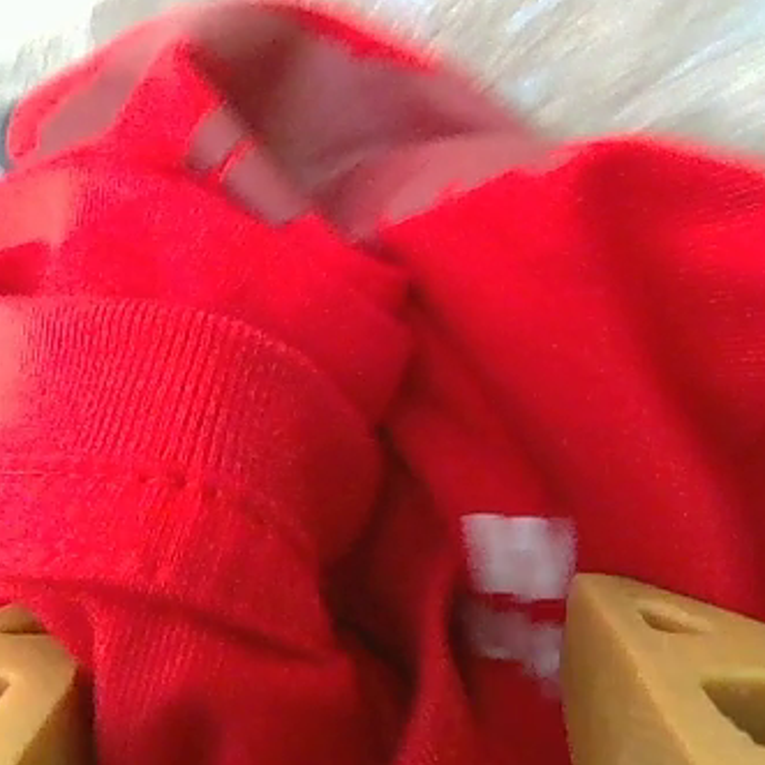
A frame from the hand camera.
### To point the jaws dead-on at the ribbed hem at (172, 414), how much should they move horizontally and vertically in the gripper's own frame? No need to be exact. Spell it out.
left two centimetres, then up three centimetres

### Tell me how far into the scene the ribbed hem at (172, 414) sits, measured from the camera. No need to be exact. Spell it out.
seven centimetres

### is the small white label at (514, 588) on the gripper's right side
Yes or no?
yes

